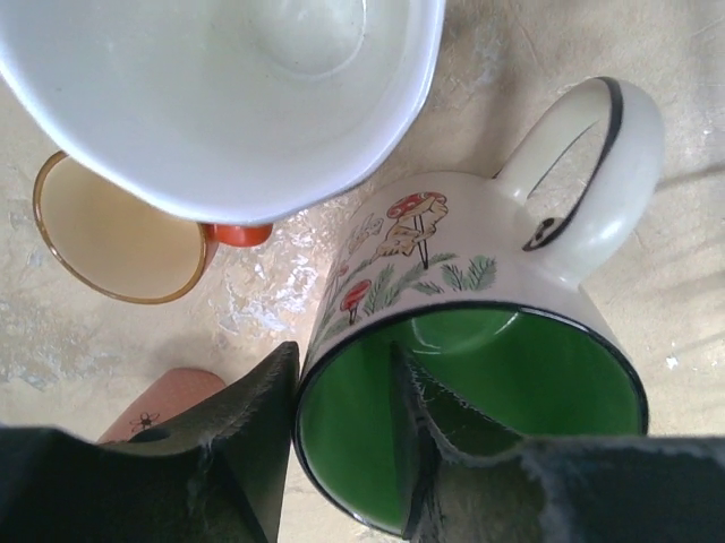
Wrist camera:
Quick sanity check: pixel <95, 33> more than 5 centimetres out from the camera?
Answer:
Yes.
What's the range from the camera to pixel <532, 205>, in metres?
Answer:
Roughly 0.203 metres.
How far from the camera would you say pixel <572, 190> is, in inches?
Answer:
Roughly 7.8 inches.
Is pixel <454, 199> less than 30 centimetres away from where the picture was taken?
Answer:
Yes.
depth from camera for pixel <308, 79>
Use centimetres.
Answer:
Roughly 18.1 centimetres.
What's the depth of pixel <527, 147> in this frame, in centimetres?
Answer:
Roughly 17.1 centimetres.
